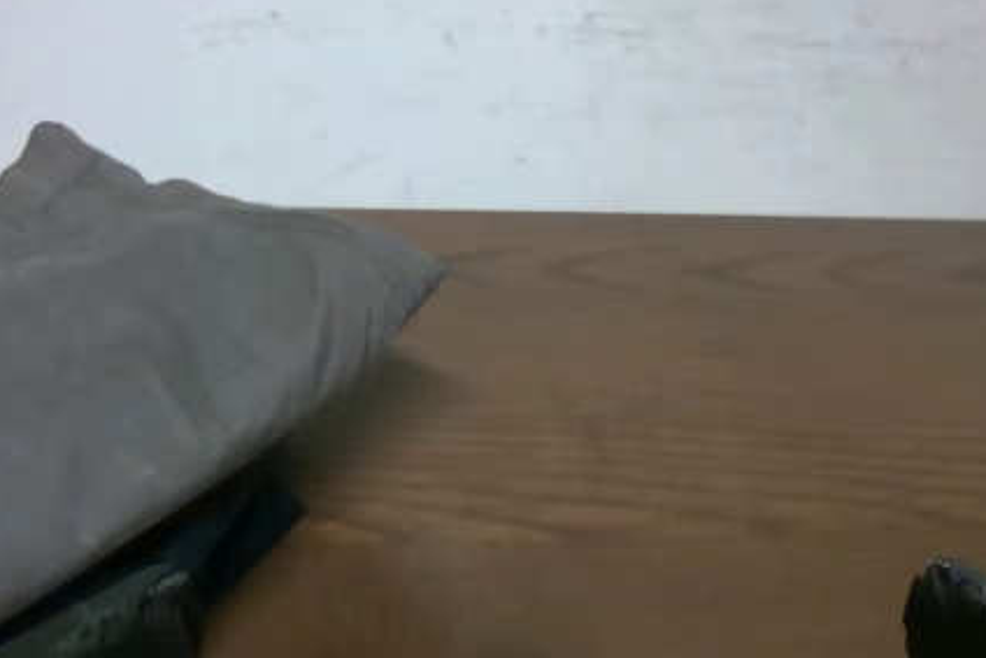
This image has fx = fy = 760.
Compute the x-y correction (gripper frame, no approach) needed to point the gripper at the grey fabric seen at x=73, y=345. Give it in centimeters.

Left 15.5cm, down 3.6cm

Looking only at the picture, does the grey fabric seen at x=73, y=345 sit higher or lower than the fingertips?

Higher

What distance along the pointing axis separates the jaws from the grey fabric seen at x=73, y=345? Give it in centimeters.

Approx. 14.3cm

